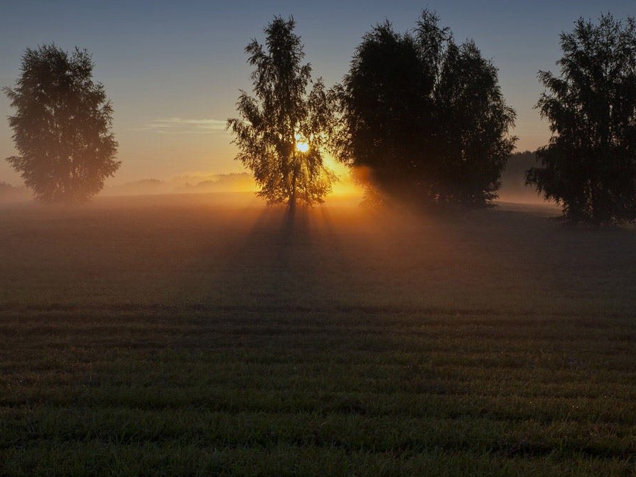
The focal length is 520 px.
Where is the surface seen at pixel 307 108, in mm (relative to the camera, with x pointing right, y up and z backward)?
(-810, 10496, -41699)

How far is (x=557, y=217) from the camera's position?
3946 centimetres

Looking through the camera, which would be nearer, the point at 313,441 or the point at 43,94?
the point at 313,441

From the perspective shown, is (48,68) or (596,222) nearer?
(596,222)

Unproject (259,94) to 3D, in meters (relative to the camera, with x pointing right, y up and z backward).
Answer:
(-4.57, 11.37, -41.21)

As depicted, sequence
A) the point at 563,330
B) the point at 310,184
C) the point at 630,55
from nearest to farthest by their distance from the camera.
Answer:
the point at 563,330 → the point at 630,55 → the point at 310,184

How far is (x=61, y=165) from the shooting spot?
5252 cm

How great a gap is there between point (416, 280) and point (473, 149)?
24983 mm

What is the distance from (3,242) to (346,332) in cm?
2571

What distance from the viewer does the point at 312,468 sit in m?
4.76

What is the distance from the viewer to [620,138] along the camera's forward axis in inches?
1400

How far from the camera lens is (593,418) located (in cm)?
616

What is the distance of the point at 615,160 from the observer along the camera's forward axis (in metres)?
35.1

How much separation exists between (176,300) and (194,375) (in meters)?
7.37

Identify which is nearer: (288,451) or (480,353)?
(288,451)

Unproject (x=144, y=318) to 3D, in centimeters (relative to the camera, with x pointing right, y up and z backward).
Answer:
(-422, -193, -1298)

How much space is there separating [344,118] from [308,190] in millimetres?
6723

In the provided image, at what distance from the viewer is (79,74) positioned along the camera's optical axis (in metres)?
52.9

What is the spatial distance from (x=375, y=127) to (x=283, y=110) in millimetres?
7338

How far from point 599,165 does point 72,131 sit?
155ft

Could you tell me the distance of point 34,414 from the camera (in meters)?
6.30

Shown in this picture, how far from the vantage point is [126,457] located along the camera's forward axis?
5044 millimetres

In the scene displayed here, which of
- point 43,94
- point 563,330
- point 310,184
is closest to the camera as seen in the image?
point 563,330
